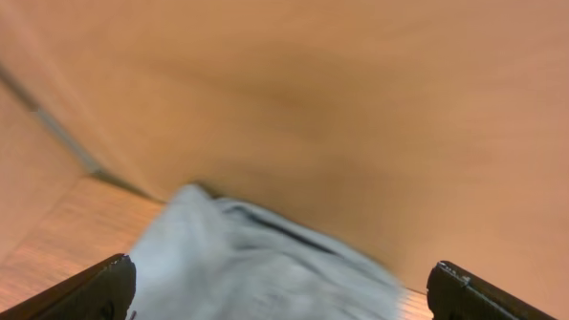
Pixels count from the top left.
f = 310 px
- closer to camera (the point at (447,164) vs the point at (382,40)): point at (382,40)
- the point at (83,250) vs the point at (543,147) farther: point at (83,250)
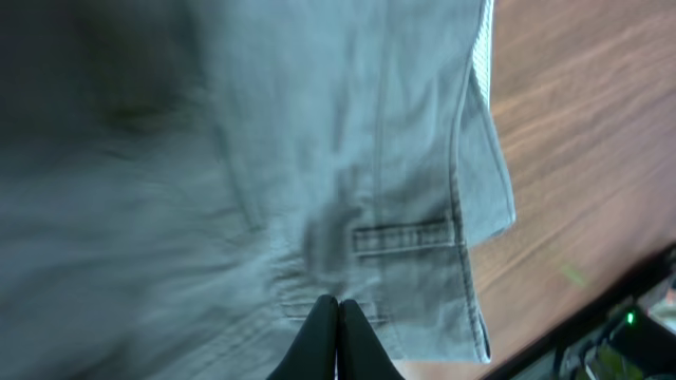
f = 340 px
- closer to camera (the point at (625,68) vs the point at (22,223)): point at (22,223)
- the point at (278,112) vs the point at (540,86) farther: point at (540,86)
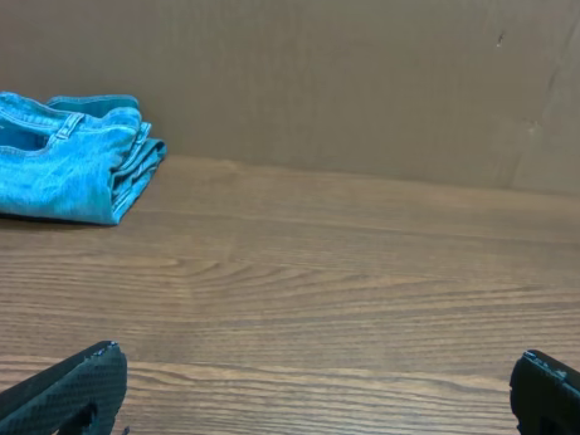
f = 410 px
- closer to camera (the point at (201,411) vs the point at (511,249)): point at (201,411)
- the point at (111,161) vs the point at (293,292) farther: point at (111,161)
